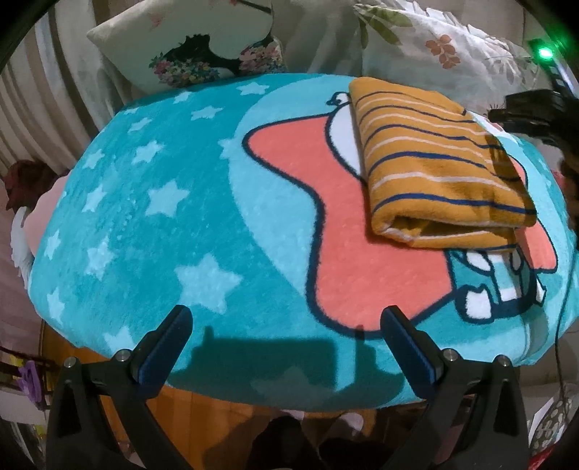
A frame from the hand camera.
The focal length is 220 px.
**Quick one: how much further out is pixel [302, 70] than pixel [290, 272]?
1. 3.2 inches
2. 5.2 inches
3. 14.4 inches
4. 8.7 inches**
4.

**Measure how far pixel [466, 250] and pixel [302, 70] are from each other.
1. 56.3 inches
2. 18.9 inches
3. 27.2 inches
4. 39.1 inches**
2.

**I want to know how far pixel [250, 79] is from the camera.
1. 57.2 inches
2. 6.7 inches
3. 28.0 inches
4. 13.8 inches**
4.

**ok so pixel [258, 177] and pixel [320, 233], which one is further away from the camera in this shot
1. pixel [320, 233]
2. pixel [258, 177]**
2.

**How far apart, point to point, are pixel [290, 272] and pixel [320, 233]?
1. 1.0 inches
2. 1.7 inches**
2.

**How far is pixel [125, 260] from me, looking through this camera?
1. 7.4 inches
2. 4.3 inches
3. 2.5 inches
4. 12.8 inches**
1.

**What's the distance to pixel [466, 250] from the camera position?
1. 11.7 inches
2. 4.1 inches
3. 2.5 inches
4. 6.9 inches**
4.

